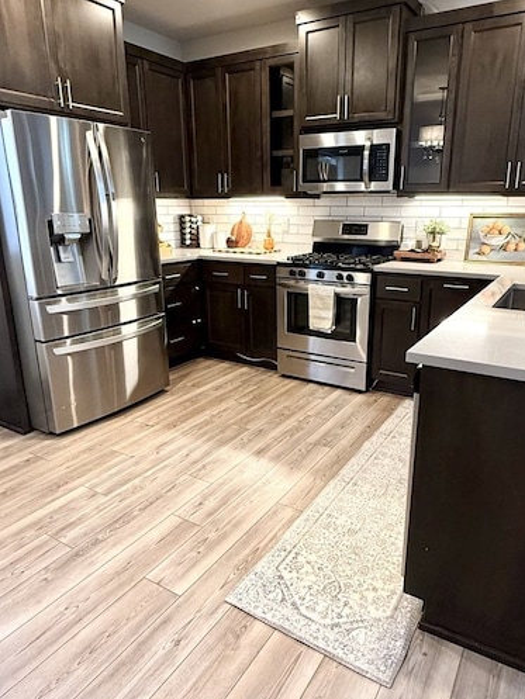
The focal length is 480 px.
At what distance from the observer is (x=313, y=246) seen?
4173mm

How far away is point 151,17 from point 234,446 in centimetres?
360

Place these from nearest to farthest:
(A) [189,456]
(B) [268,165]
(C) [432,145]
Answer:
(A) [189,456] < (C) [432,145] < (B) [268,165]

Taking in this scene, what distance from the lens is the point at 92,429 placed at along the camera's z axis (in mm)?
3119

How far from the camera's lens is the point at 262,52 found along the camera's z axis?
12.6 ft

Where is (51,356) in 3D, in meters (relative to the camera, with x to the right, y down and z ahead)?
(-1.21, 0.04, 2.86)

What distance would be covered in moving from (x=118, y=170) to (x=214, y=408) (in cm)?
166

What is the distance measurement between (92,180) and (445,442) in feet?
7.99

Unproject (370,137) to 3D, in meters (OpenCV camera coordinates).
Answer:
(0.79, -1.53, 3.35)

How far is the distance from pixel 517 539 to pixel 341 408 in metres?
2.01

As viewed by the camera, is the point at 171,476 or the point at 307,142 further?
the point at 307,142

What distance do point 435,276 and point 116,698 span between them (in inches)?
107

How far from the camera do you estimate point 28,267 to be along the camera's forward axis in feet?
8.80

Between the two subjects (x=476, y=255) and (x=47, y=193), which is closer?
(x=47, y=193)

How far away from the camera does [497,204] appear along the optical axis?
3318 mm

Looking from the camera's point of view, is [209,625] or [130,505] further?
[130,505]

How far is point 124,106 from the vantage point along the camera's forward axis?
3232mm

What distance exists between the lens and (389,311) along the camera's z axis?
3340 mm

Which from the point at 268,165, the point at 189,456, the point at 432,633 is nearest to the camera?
the point at 432,633

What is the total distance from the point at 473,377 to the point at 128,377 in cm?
251

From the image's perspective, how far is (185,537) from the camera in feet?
6.79

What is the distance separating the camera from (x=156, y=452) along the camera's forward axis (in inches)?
110

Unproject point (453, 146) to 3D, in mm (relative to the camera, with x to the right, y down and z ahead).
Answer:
(1323, -1394, 3161)
